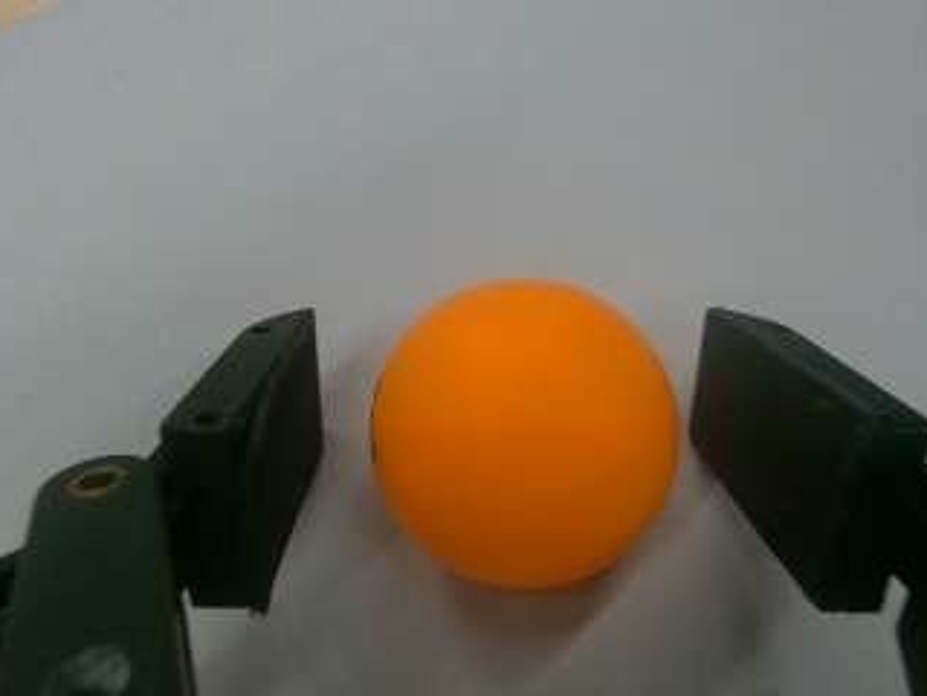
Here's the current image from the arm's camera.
- For my lab report, what is the width of the ball? Report lengths in centimetres.
= 3.8
- What is the depth value of the ball? Report lengths in centimetres.
= 7.0
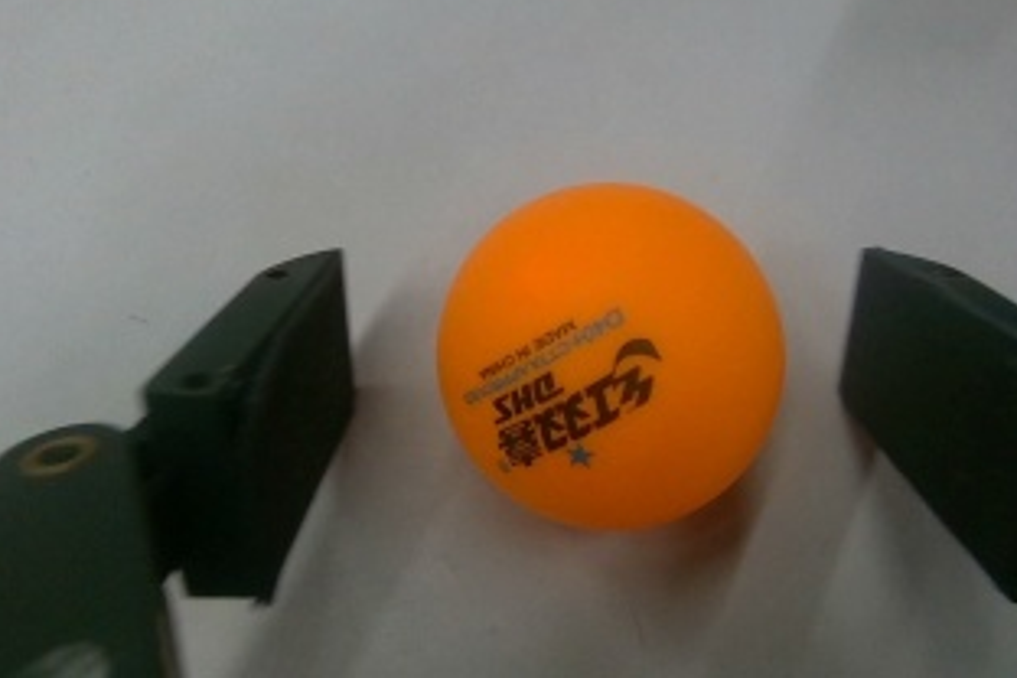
- For my lab report, what is the width of the orange ball? Report lengths in centimetres.
= 3.6
- What is the depth value of the orange ball? Report lengths in centimetres.
= 6.4
